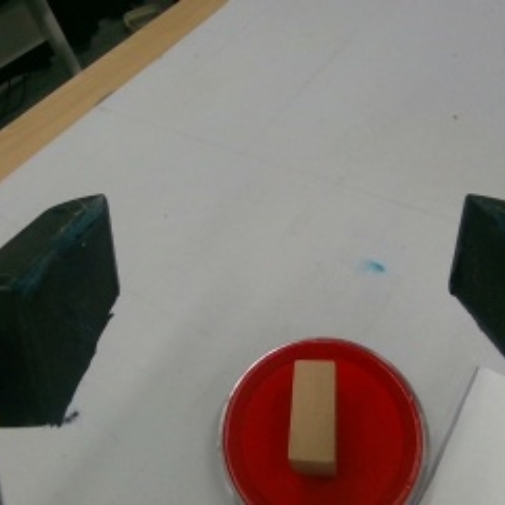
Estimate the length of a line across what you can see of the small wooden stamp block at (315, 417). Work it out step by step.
Actual size ≈ 1.5 cm
Edges: (291, 417), (335, 417)
Apparent size = 335 − 291 = 44 px
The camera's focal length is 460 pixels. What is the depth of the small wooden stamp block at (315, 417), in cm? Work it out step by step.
Depth = focal length × actual size ÷ apparent size = 460 × 1.5 ÷ 44 = 15.7 cm
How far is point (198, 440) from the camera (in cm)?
19.2
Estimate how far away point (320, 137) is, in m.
0.301
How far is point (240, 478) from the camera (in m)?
0.166
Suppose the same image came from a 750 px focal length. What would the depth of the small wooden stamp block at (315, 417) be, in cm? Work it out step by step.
Depth = focal length × actual size ÷ apparent size = 750 × 1.5 ÷ 44 = 25.6 cm
